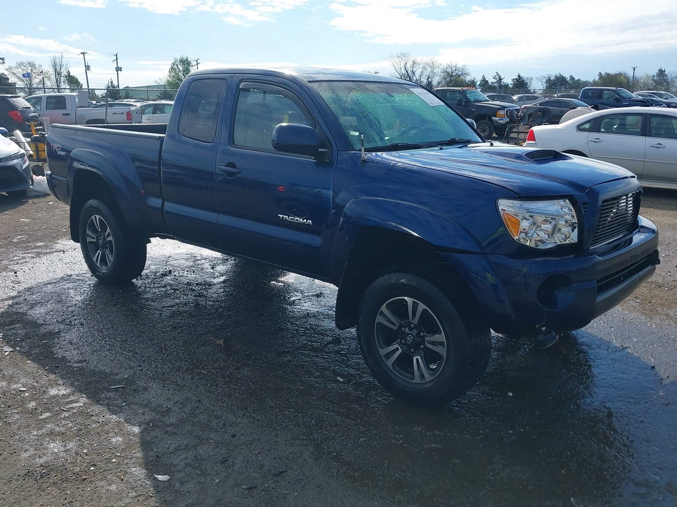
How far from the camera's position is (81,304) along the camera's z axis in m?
5.80

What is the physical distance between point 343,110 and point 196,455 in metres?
2.43

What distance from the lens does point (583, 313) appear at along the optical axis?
3.36m

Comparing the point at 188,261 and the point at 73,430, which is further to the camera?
the point at 188,261

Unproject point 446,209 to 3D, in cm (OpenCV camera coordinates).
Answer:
(61, -25, 347)

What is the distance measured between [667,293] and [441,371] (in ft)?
10.9

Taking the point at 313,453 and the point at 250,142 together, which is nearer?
the point at 313,453

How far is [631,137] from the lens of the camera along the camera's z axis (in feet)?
34.9

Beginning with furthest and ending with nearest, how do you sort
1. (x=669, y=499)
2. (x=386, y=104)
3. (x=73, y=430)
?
(x=386, y=104) → (x=73, y=430) → (x=669, y=499)

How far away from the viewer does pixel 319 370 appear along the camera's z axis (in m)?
4.39

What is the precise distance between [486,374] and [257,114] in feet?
8.31

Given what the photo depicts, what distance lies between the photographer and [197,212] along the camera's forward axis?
5016mm

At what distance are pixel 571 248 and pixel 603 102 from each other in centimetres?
2601

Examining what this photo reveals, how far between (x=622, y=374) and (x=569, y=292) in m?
1.28

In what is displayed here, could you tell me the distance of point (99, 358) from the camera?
462 cm

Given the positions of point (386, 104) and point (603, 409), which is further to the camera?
point (386, 104)

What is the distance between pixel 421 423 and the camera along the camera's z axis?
3.65 meters

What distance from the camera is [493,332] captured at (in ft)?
16.9

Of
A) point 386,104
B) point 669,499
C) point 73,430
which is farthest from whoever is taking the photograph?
point 386,104

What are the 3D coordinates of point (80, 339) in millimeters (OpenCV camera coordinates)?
(-2030, 676, 4979)

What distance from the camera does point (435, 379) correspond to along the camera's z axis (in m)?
3.63

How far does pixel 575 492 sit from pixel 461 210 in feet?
5.04

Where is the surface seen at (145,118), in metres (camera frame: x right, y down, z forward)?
(-7.22, -5.07, 23.44)
